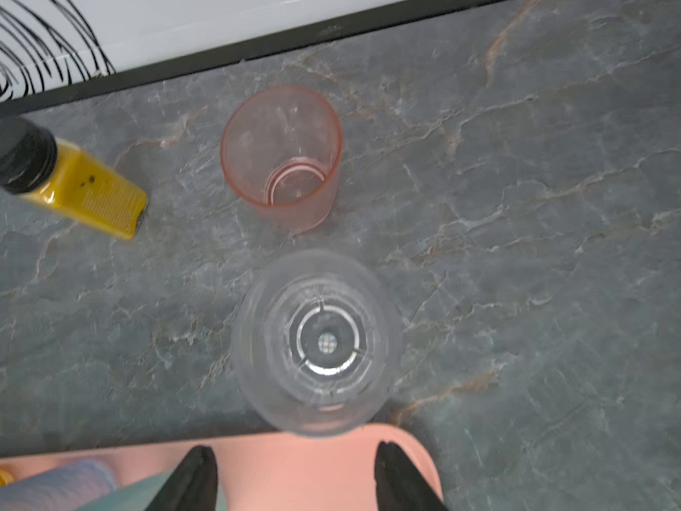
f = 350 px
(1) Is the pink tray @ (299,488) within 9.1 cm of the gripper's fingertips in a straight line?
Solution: no
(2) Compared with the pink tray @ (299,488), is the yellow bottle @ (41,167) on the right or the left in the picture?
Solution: left
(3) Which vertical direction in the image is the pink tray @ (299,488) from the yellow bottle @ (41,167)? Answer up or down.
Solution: down
